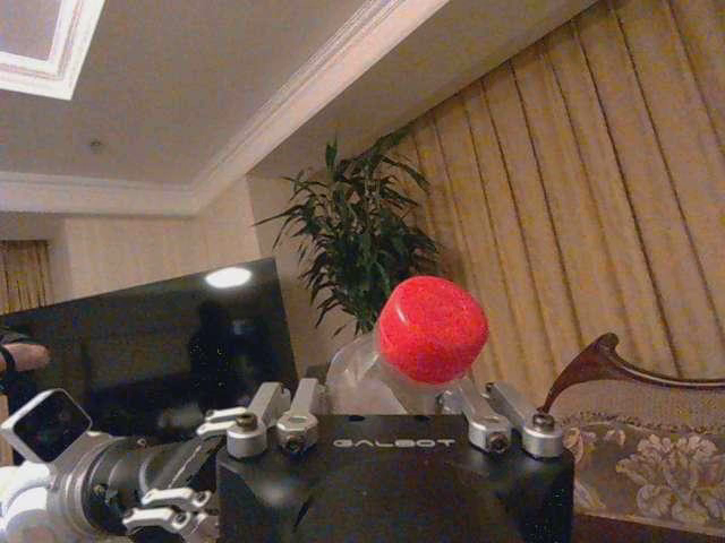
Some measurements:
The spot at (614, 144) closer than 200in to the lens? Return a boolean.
true
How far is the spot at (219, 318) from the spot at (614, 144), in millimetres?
About 2179mm apart.
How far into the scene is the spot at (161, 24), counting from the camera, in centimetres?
Looks like 170.4cm.
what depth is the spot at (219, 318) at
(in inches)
The camera is 98.2in from the spot at (219, 318).
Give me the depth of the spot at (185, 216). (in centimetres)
330.1cm, roughly.
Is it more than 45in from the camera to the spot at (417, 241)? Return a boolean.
true
